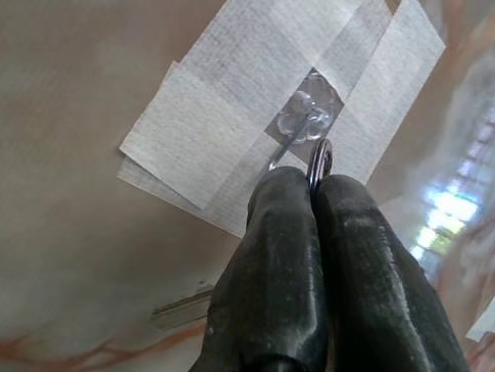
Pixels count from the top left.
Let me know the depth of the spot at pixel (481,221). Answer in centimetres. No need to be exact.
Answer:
Around 24 cm.
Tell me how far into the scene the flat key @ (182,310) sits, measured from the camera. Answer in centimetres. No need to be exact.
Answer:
Around 14 cm.
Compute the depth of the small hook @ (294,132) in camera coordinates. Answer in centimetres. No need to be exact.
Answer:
Around 13 cm.
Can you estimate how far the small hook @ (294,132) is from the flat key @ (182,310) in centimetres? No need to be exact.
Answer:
Around 7 cm.
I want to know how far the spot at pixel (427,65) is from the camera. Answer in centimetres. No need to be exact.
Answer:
Around 15 cm.
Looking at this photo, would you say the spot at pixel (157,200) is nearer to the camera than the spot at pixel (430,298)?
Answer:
No.
